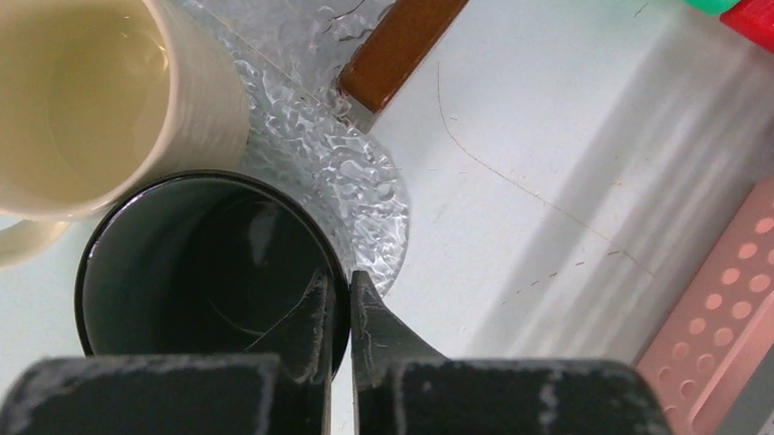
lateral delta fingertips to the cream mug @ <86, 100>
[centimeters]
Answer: Left by 12.7 cm.
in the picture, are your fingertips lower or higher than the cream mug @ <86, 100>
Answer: Lower.
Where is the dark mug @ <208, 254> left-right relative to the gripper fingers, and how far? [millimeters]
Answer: Left by 63 mm.
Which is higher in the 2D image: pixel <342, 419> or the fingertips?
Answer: The fingertips.
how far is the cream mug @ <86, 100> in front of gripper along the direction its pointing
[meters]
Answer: Approx. 0.099 m.
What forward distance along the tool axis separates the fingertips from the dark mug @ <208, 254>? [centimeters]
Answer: Approx. 3.5 cm.
